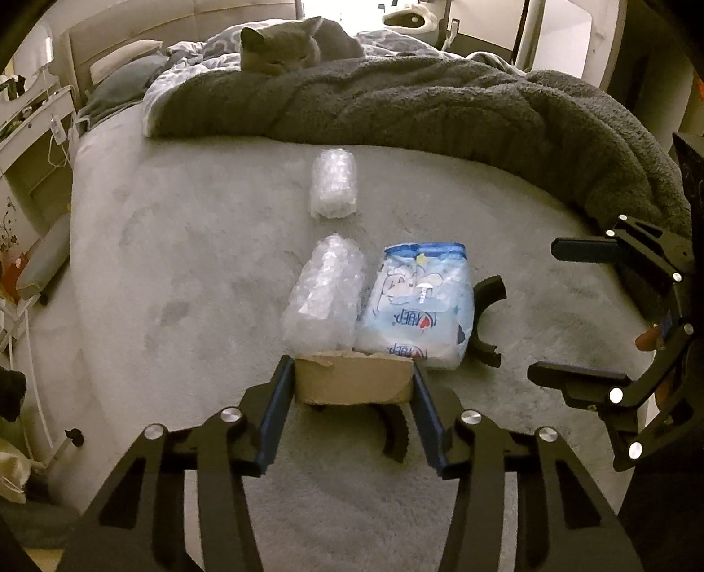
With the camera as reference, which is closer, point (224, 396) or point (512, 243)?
point (224, 396)

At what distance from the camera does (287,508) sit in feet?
0.31

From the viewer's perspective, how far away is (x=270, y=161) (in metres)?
0.25

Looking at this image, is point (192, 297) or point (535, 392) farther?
point (192, 297)

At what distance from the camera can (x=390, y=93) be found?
0.25 meters

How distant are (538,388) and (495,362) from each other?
0.04 m

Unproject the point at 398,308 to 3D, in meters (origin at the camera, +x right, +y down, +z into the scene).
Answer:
(0.023, 0.011, 0.136)

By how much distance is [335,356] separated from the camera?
9.9 centimetres

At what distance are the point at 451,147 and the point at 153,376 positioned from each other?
32.8 cm

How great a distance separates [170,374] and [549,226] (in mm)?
331

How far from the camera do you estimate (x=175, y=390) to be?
122 millimetres

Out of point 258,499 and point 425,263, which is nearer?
point 258,499

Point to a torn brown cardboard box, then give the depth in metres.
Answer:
(354,381), 0.096 metres

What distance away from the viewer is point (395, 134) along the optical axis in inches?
10.07

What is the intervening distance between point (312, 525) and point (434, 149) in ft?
1.07

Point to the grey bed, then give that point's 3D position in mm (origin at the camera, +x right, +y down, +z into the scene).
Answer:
(181, 274), at (-119, -9, 167)

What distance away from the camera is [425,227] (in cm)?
20.0

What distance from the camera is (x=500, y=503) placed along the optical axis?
4.0 centimetres

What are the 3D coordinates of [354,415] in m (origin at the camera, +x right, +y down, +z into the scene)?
(0.001, 0.062, 0.122)
